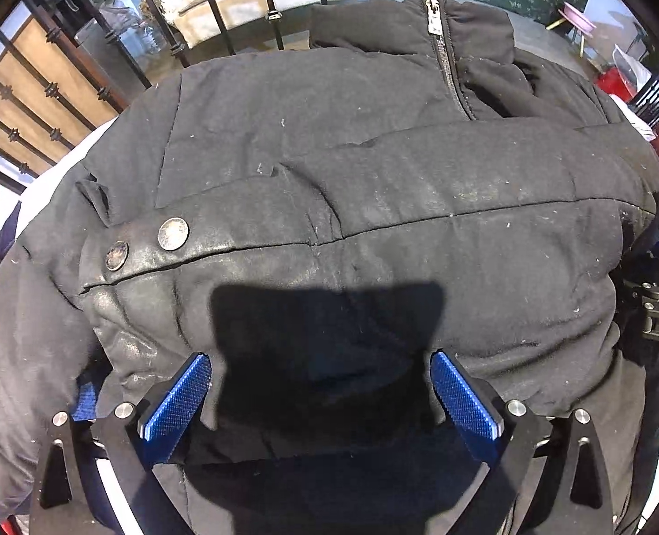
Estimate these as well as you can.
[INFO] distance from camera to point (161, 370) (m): 0.099
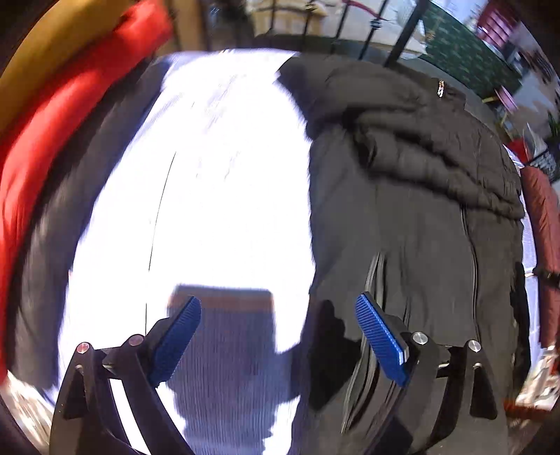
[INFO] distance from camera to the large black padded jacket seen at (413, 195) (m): 0.193
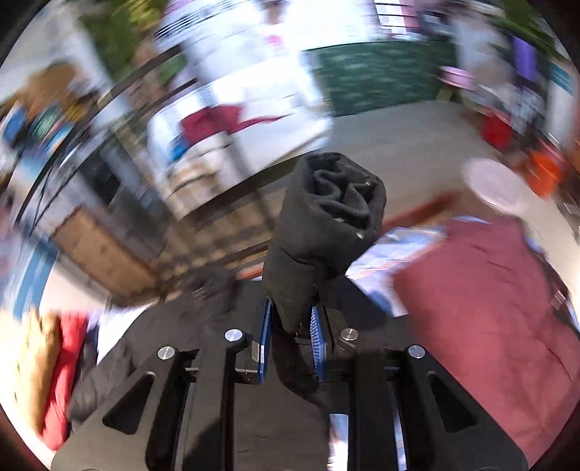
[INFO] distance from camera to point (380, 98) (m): 1.824
